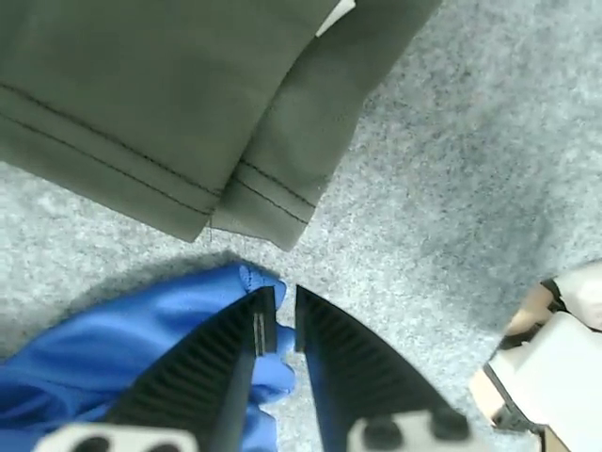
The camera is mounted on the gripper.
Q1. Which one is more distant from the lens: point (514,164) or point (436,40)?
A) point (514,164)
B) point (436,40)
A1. A)

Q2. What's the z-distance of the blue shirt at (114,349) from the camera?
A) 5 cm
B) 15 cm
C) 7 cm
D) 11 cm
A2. B)

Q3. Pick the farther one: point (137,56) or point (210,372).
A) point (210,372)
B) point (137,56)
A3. B)

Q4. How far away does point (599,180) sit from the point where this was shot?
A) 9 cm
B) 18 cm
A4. B)

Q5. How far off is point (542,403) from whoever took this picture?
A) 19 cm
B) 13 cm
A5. A)

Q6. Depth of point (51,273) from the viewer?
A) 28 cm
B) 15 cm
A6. B)

